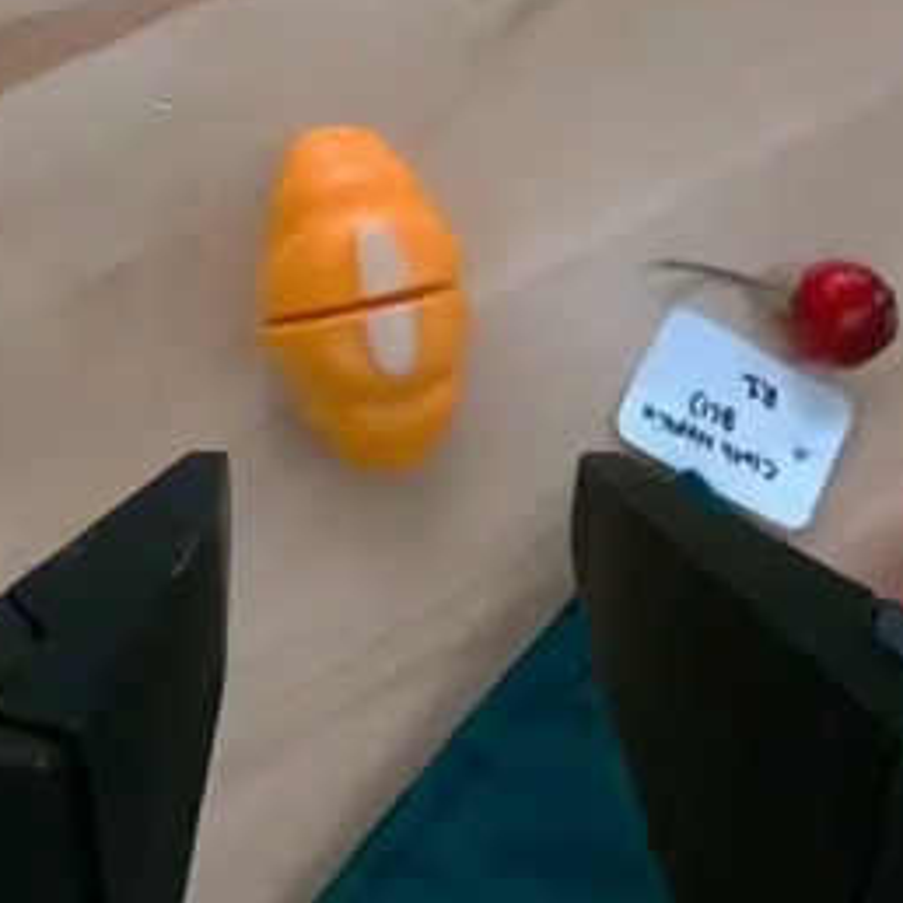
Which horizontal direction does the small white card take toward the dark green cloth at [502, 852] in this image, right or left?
left
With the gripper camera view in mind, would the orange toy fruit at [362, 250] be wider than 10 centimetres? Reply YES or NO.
NO
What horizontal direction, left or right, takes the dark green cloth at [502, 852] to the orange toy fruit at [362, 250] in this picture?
left
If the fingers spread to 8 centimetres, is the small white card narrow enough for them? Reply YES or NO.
YES
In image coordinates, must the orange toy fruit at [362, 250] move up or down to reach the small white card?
down
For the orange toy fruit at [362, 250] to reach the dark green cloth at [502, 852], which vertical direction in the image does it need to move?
down
